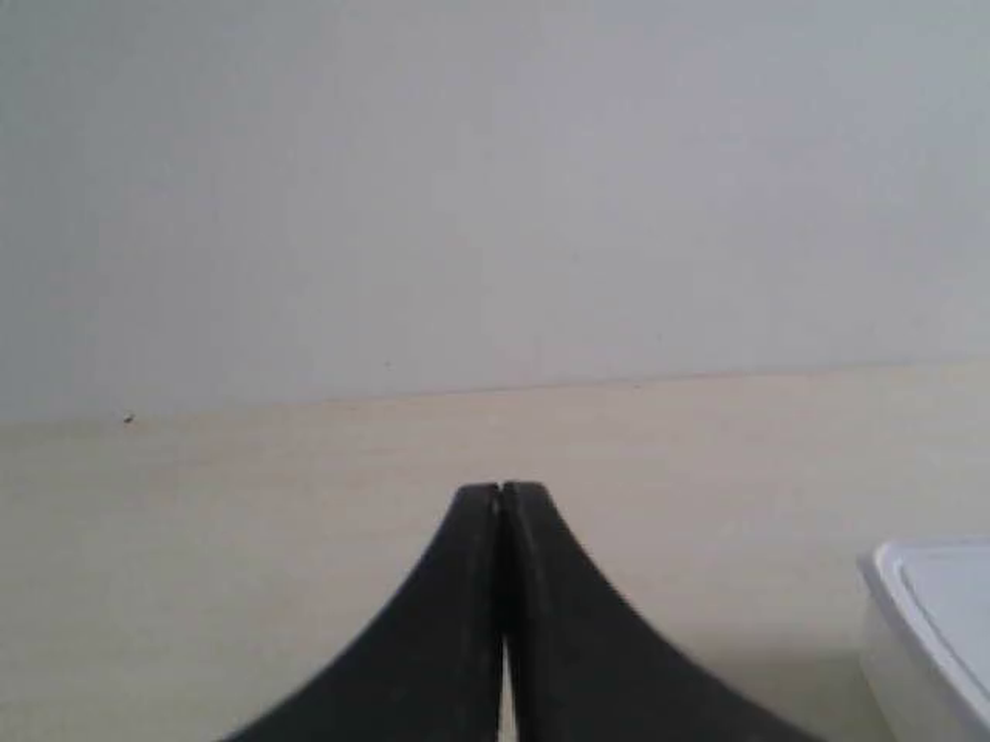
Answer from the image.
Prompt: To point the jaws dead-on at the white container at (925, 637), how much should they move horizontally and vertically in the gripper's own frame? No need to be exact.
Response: 19 centimetres to the right and 17 centimetres down

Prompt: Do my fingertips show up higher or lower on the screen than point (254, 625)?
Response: higher

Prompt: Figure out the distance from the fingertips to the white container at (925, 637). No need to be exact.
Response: roughly 30 centimetres

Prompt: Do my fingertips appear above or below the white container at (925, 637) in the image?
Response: above

